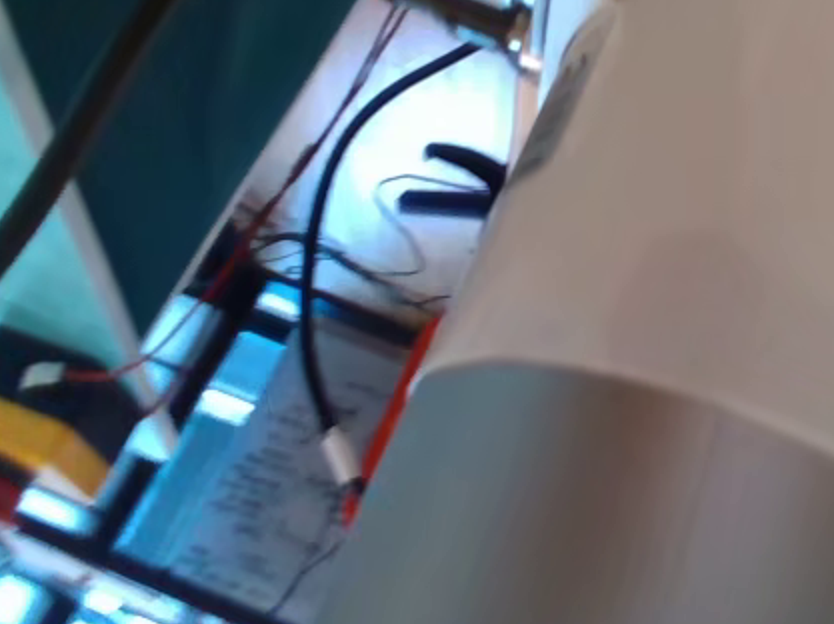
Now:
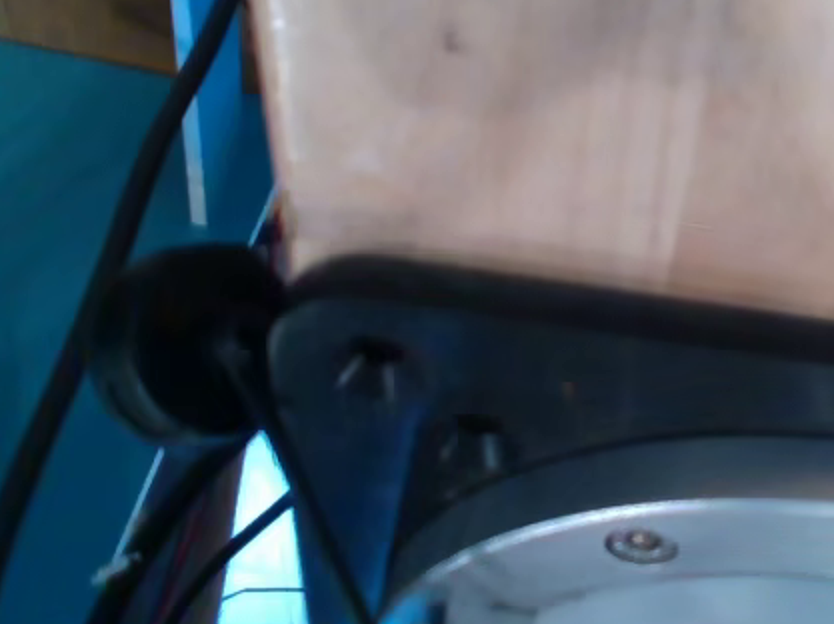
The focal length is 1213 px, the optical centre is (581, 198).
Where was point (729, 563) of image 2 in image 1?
out of view
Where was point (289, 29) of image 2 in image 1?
out of view
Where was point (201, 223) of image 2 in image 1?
out of view
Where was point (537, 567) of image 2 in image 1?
out of view
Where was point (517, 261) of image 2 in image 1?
out of view
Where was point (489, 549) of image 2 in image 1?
out of view
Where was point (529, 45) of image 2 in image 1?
out of view
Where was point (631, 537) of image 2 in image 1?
out of view
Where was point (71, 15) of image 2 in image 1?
out of view
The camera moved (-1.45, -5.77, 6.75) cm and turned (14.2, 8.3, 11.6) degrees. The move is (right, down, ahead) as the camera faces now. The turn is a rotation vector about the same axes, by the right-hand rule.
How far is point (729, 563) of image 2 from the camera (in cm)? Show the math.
In image 1: out of view, so can't triangulate
Depth by eye ≈ 14.3 cm
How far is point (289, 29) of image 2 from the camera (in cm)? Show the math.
In image 1: out of view, so can't triangulate
Depth by eye ≈ 11.1 cm
